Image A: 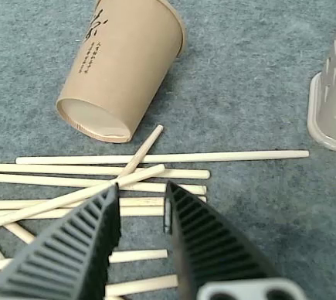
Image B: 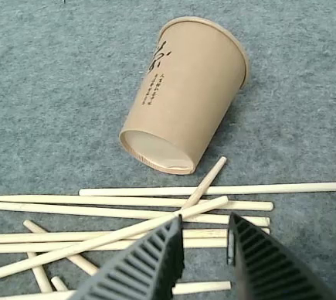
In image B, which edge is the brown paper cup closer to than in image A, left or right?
Right
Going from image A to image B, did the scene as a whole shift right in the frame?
Yes
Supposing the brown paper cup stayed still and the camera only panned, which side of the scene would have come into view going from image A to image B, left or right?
Left
